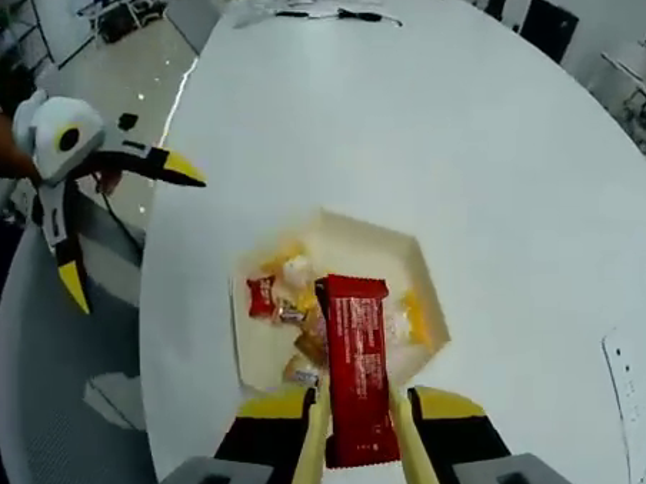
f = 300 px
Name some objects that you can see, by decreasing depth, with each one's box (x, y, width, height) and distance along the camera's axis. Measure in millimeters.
1. beige hexagonal tray: [230, 210, 220, 181], 342 mm
2. yellow snack package: [384, 288, 46, 60], 290 mm
3. yellow snack package: [283, 354, 39, 33], 264 mm

